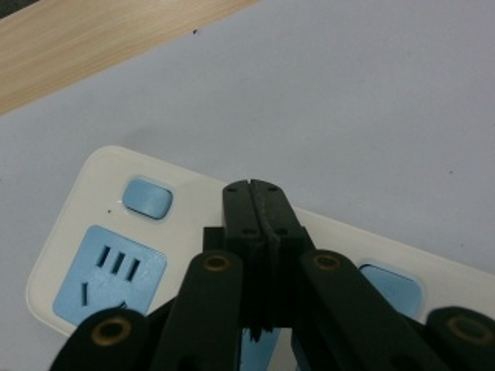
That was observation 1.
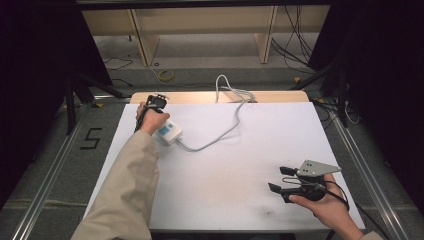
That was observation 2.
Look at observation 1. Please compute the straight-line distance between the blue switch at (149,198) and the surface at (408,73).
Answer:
12.6 centimeters
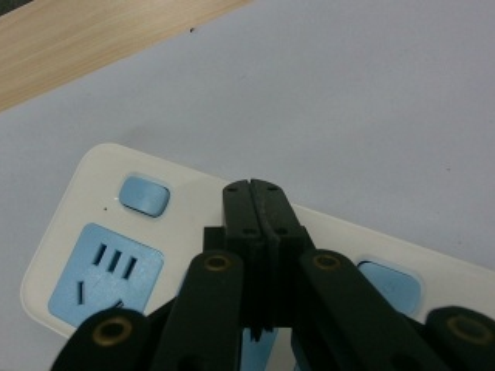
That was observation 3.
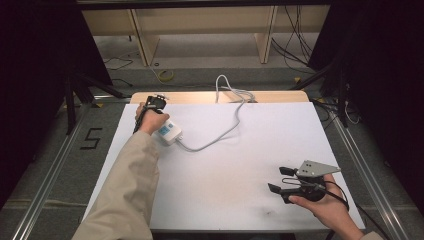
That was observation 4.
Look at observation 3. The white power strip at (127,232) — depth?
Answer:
11.5 centimeters
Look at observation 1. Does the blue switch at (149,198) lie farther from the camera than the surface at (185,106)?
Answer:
No
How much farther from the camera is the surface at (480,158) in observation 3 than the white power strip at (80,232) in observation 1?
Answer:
2.2 centimeters
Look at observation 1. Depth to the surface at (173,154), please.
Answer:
15.7 centimeters
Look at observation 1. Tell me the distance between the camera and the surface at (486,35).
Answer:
15.6 centimeters
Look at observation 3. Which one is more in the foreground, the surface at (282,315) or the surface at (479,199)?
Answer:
The surface at (282,315)
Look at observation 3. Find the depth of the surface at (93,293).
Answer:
11.1 centimeters
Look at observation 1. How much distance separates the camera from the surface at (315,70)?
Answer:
16.1 centimeters
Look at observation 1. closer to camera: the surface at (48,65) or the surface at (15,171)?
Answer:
The surface at (15,171)
